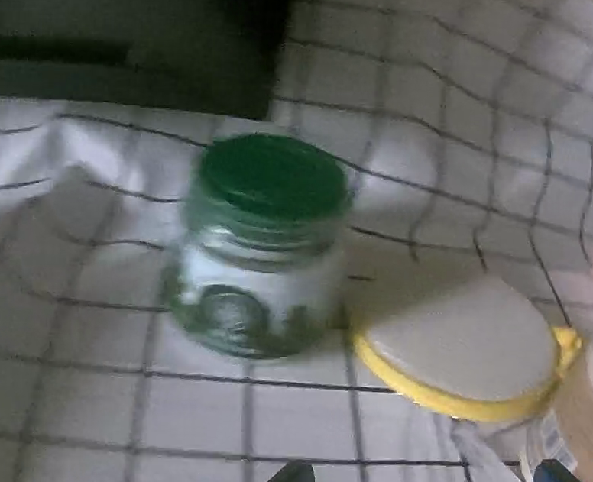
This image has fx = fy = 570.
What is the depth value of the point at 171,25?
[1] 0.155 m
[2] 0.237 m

2

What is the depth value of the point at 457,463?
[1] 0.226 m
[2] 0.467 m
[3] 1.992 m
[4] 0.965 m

1

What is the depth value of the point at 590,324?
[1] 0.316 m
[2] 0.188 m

1

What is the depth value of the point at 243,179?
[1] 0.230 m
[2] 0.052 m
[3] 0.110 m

1

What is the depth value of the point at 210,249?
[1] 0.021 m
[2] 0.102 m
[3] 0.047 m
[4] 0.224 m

4

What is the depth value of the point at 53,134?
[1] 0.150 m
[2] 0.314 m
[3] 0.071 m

2

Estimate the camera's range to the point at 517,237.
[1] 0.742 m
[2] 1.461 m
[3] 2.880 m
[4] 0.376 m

4

